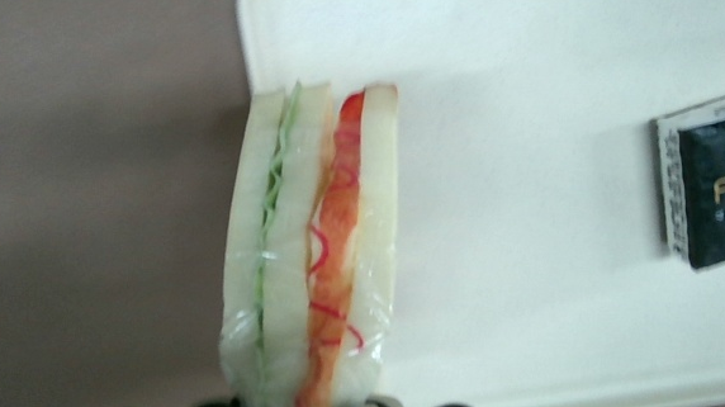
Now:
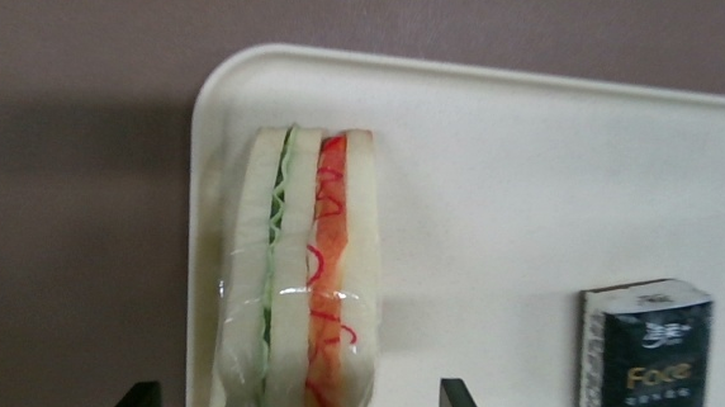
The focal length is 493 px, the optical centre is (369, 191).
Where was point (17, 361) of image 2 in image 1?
[136, 275]
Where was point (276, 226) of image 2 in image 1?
moved
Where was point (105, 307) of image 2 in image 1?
[198, 213]
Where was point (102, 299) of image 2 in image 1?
[194, 207]
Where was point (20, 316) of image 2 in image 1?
[129, 234]
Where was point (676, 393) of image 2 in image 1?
out of view
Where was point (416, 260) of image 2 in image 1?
[476, 117]
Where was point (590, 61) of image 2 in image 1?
out of view
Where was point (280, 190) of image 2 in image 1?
moved
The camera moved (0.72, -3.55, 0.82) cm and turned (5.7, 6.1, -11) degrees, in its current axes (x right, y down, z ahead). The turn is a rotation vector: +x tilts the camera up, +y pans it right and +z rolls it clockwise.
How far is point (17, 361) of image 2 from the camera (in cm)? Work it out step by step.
Match in image 1: (136, 275)
Lens distortion: small
Corrected for the turn = (136, 275) rotated by (-5.7, -6.1, 11) degrees = (45, 278)
Shift in y = 278 − 361 = -83 px
Pixels from centre = 278 − 191 = 87 px
Depth = (focal length × move down − pixels from centre × move ahead) / shift = (493 × (-3.55) − 87 × 0.82) / (-83) = (-1750.15 − 71.34) / (-83) = -1821.49 / (-83) = 21.9 cm
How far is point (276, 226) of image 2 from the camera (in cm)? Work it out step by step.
Match in image 1: it moved, so can't triangulate
Estimated depth ≈ 15.8 cm
